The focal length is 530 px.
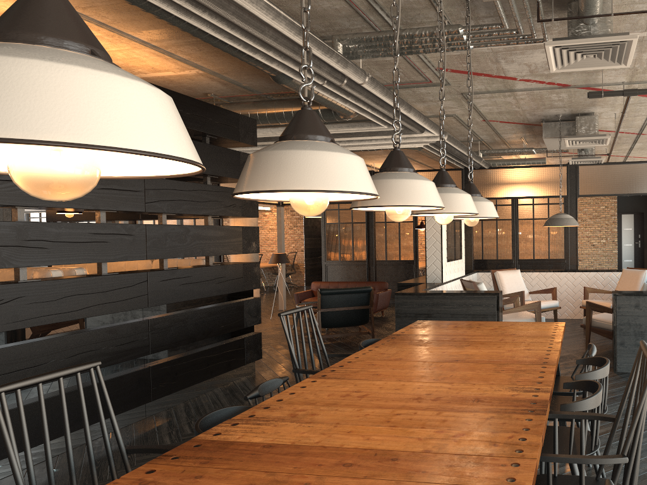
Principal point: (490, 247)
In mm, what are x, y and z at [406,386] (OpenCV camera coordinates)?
(-367, 611, 2321)

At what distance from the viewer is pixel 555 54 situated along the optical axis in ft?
12.3

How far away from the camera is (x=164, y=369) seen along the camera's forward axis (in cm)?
442

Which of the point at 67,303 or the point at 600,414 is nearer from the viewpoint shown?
the point at 600,414

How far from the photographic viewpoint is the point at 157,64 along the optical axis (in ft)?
16.2

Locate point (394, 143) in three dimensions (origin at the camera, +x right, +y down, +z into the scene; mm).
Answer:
(-366, -398, 2006)

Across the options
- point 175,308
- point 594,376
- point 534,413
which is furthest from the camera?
point 175,308

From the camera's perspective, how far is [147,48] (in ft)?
14.8

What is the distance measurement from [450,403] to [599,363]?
4.21ft

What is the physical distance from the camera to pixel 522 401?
2.08m

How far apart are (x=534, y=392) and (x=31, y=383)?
1714 mm

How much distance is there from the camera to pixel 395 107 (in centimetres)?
202

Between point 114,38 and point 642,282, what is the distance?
6.78 m

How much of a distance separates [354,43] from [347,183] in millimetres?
2992

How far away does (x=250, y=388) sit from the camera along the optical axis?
509 centimetres

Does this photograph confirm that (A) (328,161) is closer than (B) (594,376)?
Yes

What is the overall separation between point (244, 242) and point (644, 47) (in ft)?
14.3

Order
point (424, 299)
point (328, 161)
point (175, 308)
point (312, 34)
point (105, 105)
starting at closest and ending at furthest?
point (105, 105), point (328, 161), point (312, 34), point (175, 308), point (424, 299)

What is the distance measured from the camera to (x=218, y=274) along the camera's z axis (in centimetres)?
508

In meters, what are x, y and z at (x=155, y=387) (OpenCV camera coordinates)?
(-2.75, 1.15, 4.33)

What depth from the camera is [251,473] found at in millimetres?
1482

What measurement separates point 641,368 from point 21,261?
12.4 ft

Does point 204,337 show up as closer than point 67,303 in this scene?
No
